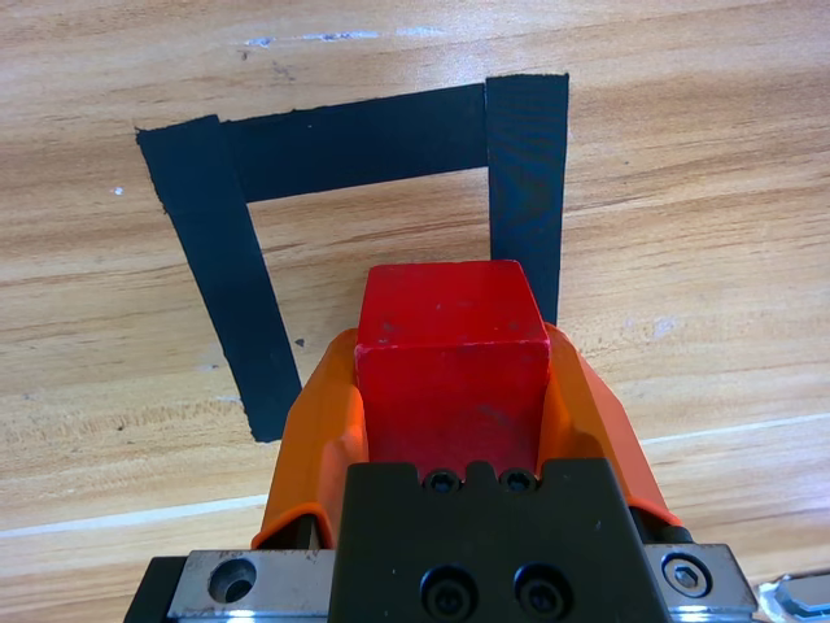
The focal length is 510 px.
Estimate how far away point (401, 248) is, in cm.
14.0
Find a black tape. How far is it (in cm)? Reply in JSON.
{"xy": [186, 155], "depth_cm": 12.2}
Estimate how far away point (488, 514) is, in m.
0.07
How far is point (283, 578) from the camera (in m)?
0.07
